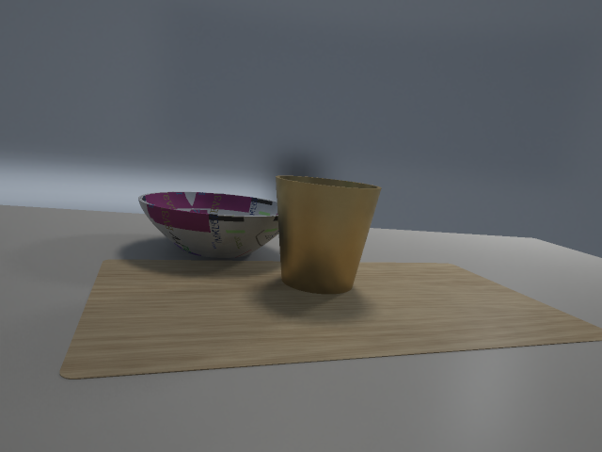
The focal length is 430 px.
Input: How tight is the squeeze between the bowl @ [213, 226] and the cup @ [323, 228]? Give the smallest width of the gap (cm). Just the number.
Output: 1.4
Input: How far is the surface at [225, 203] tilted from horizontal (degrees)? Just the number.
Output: 59
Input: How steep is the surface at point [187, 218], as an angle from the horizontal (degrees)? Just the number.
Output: 66
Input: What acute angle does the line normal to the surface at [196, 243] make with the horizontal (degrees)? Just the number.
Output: 47
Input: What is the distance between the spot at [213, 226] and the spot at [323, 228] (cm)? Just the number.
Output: 10.6
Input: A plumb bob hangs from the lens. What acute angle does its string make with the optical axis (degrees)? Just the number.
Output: 80
